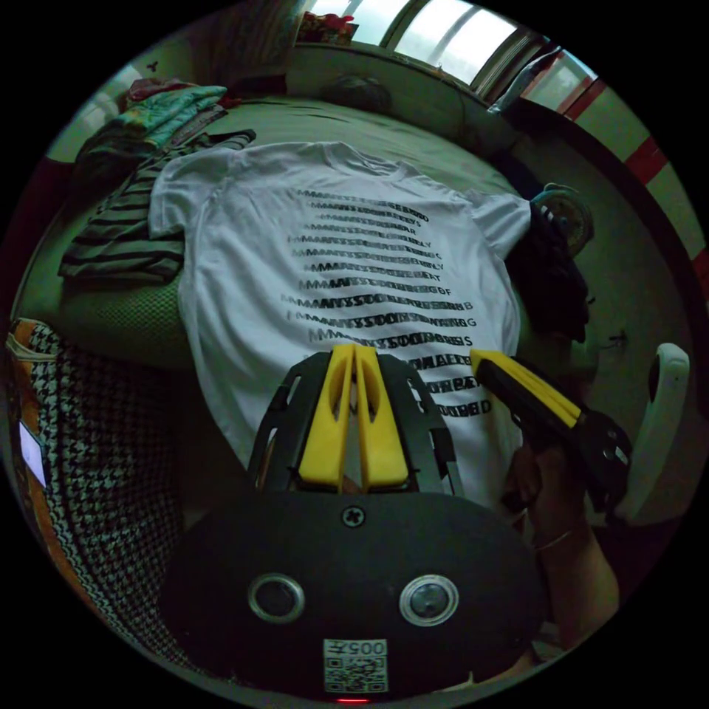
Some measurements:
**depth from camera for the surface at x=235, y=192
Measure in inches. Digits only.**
8.1

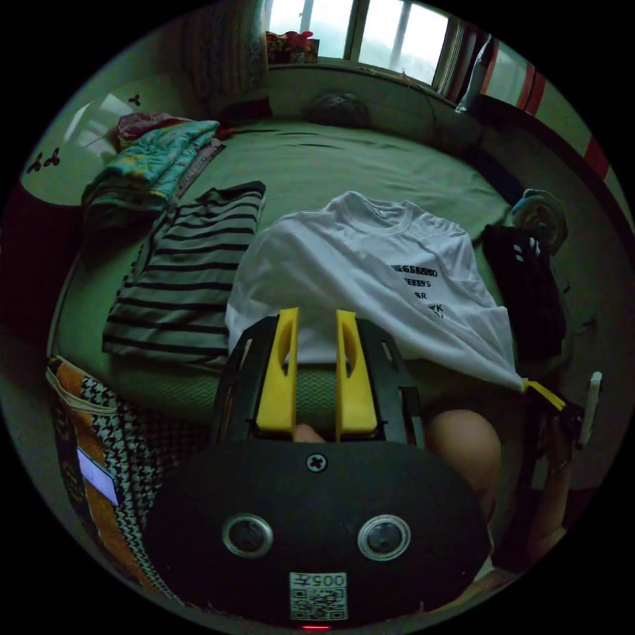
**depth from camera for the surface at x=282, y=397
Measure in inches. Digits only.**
2.8

